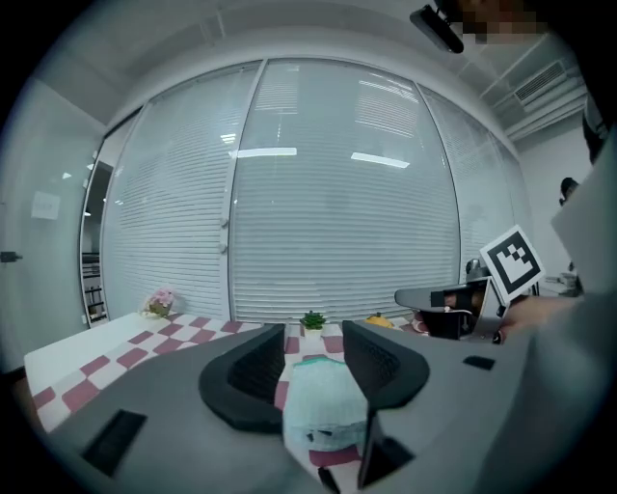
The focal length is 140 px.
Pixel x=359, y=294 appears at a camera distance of 55.0 cm.
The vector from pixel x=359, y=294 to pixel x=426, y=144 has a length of 86.9 cm.
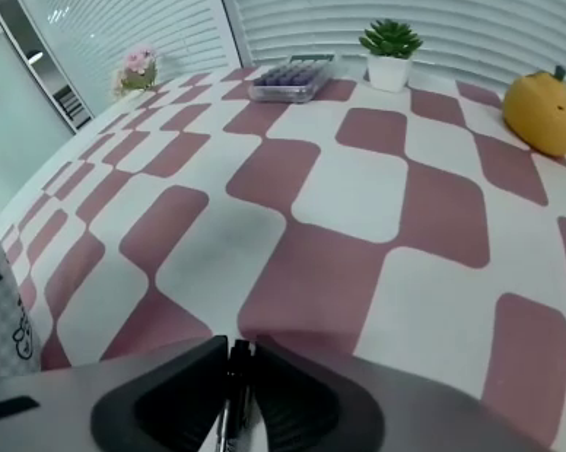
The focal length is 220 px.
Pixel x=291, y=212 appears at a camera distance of 15.8 cm.
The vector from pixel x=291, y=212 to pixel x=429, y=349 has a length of 11.7 cm.
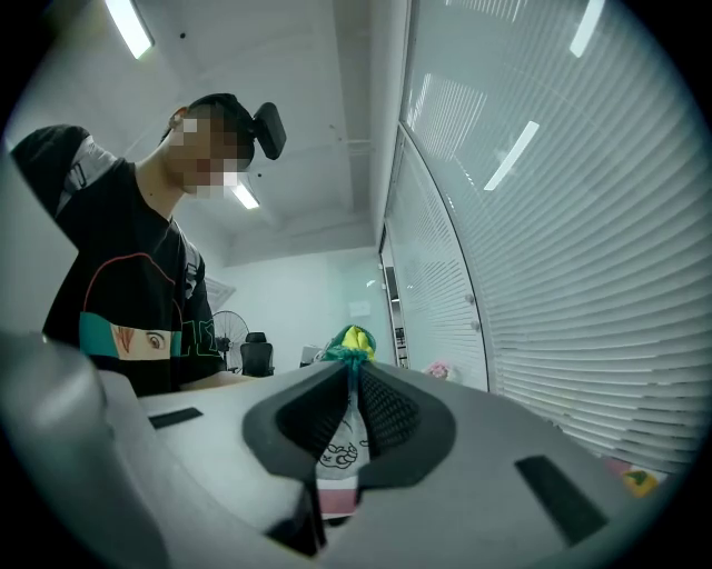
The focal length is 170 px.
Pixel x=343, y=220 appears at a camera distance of 302.9 cm.
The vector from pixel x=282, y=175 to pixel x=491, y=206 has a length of 272.7 cm.
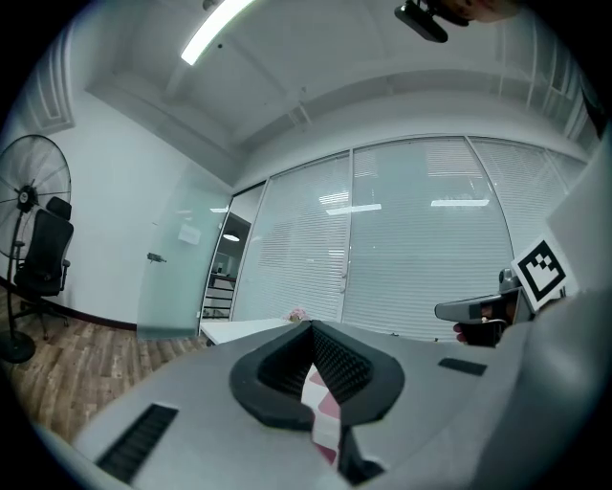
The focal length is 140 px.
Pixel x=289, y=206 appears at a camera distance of 139.2 cm.
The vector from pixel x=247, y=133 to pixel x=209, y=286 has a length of 262.5 cm.
